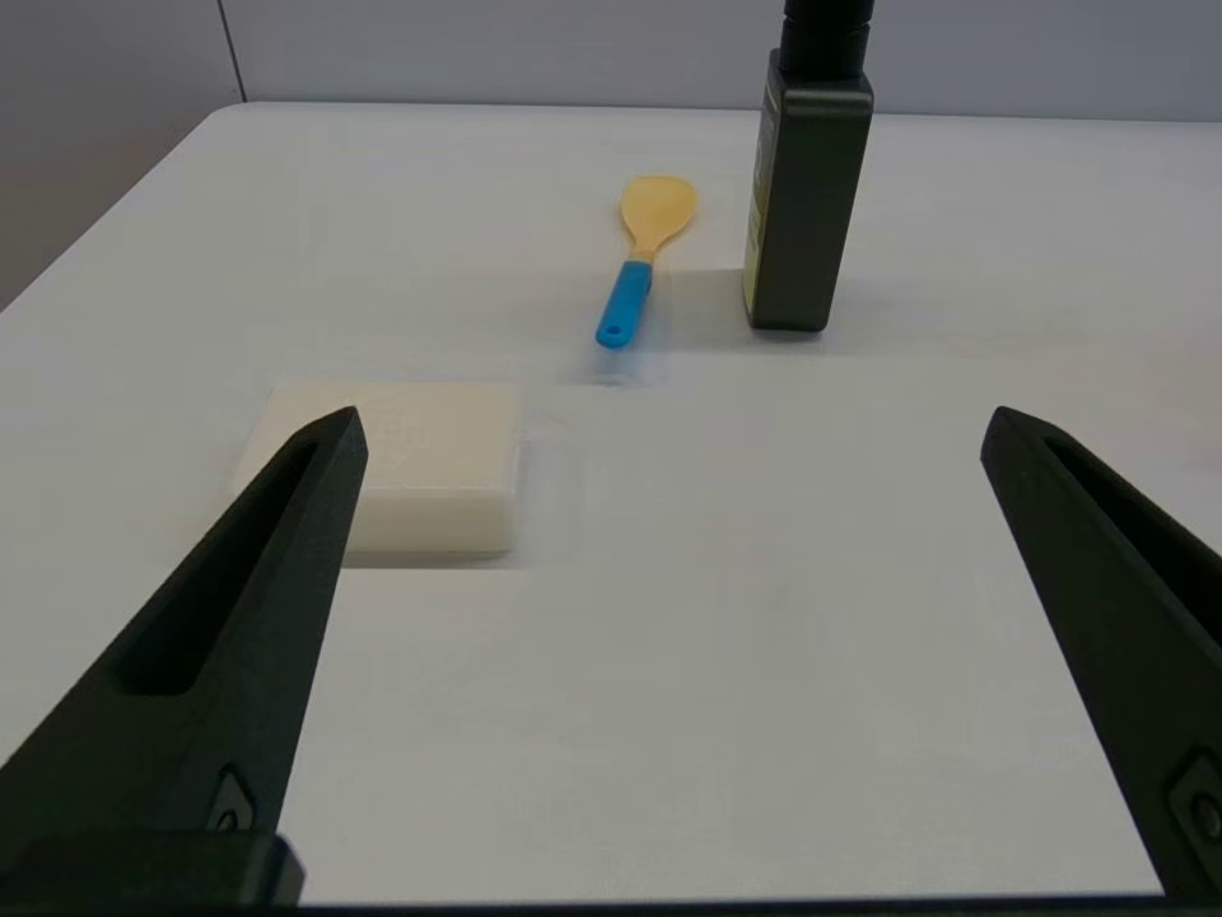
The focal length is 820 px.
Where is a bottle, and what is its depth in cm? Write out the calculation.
Position in the image: (819, 91)
Edges: (757, 157), (859, 170)
Apparent span = sqrt((859 - 757)^2 + (170 - 157)^2) = 103 px
Physical span: about 3.9 cm
Depth = focal length * physical span / apparent span = 820 * 3.9 / 103 = 31.0 cm
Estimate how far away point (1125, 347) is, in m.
0.360
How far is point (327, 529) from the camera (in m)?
0.102
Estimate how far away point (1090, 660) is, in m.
0.095
